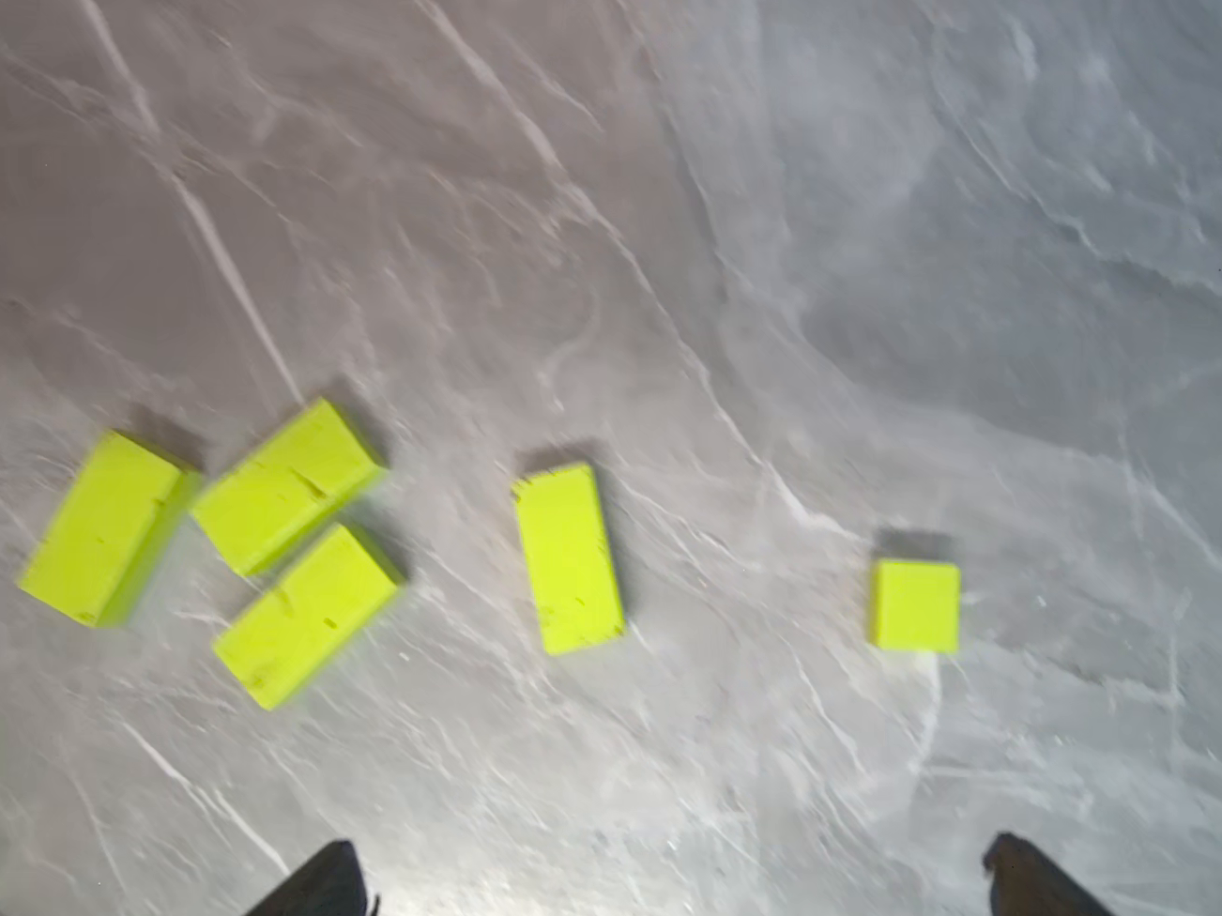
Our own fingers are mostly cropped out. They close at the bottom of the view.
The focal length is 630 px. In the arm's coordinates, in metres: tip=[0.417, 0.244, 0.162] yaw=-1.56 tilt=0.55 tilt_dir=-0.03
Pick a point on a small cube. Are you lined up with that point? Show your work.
Small cube: pixel (914, 605)
Spot straight below the gripper: (670, 695)
Offset right in the image: about 0.089 m
Offset up in the image: about 0.033 m
Image right, in the arm's axes = (cos(yaw), sin(yaw)) = (cos(-1.56), sin(-1.56)) = (0.011, -1.000)
Image up, in the arm's axes = (-sin(yaw), cos(yaw)) = (1.000, 0.011)
Move = offset right * image right + offset up * image up = 0.089 * (0.011, -1.000) + 0.033 * (1.000, 0.011) = (0.034, -0.089) m
New position = tip + move = (0.417, 0.244) + (0.034, -0.089) = (0.451, 0.155) m
Length of the move = sqrt(0.034^2 + (-0.089)^2) = 0.095 m
Lined up (within 0.02 m)? 0.095 >= 0.02, so no
